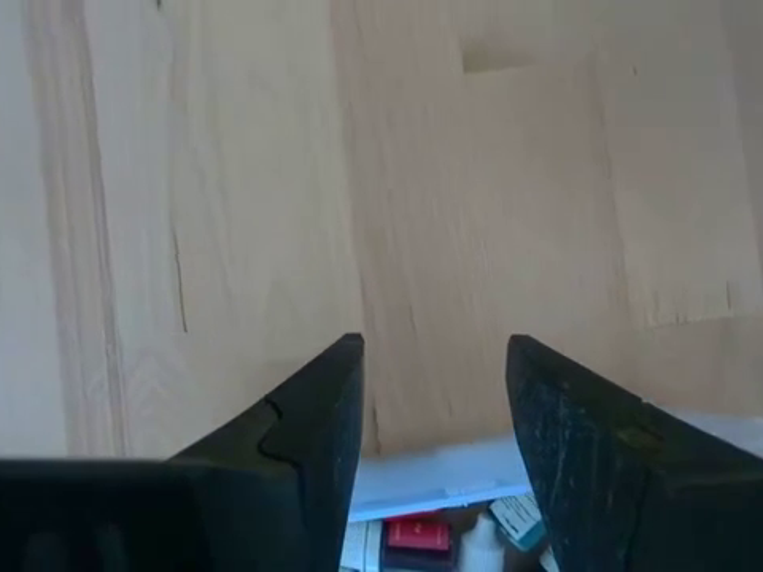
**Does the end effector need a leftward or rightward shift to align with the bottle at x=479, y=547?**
Right.

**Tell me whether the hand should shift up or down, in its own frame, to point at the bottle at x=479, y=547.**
Down.

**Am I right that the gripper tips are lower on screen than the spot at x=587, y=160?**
Yes.

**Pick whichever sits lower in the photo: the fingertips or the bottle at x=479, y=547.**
The bottle at x=479, y=547.

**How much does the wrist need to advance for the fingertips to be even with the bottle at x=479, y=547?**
0.031m.

